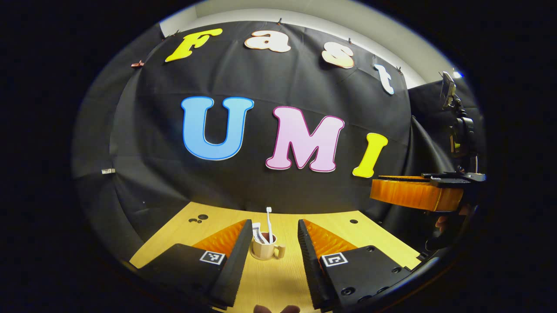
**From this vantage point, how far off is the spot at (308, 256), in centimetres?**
Estimated at 7.8 centimetres.

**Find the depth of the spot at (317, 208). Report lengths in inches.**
That's 30.3 inches.

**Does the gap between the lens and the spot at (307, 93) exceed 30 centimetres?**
yes

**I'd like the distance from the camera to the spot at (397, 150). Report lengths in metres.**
It's 0.704 metres away.

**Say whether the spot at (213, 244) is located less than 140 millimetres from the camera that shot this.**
yes

